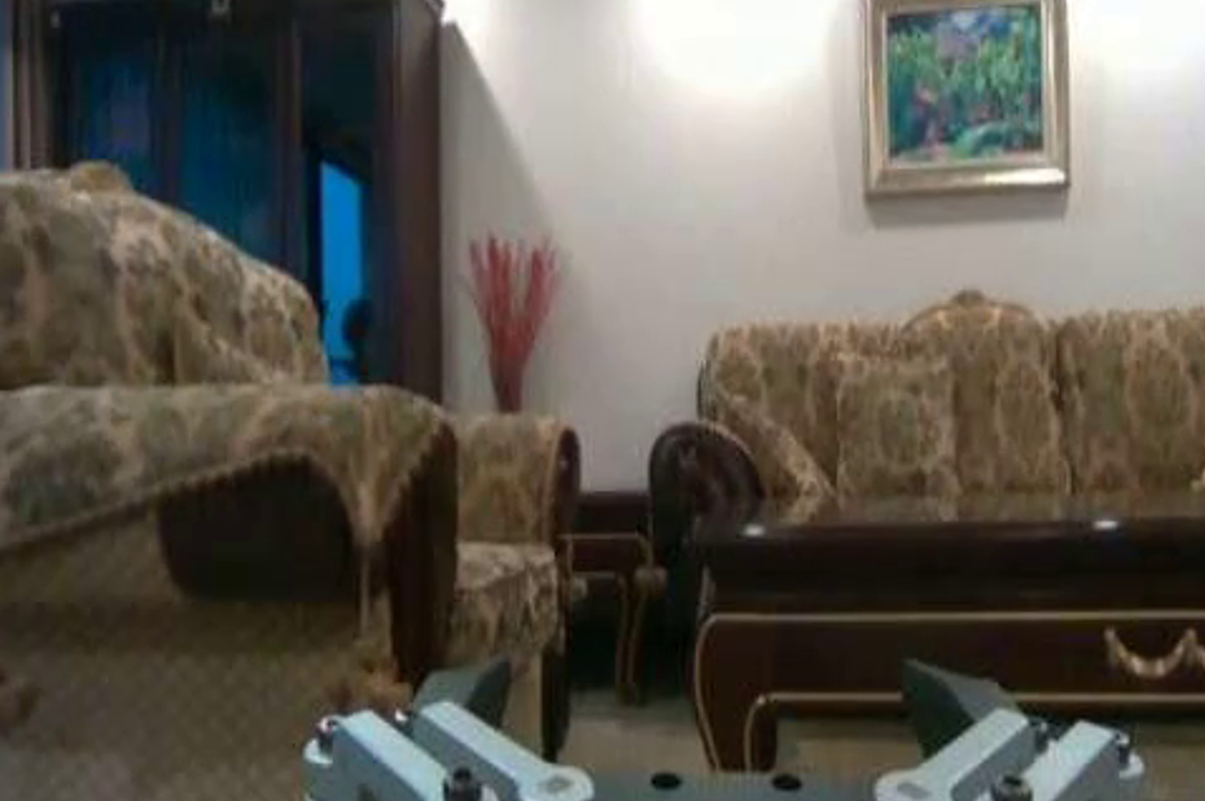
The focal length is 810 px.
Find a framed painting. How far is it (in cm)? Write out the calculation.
Position in the image: (964, 79)
Edge pixels: (865, 87), (1066, 81)
Span in the image = sqrt((1066 - 865)^2 + (87 - 81)^2) = 201 px
Actual span: about 78.0 cm
Depth = focal length * actual span / span in the image = 810 * 78.0 / 201 = 314.3 cm
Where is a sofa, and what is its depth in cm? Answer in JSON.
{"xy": [1034, 401], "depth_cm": 285.4}
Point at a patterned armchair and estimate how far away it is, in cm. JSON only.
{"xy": [127, 628], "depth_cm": 115.9}
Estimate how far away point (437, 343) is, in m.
3.410
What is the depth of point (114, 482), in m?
1.043
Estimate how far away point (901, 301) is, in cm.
323.5
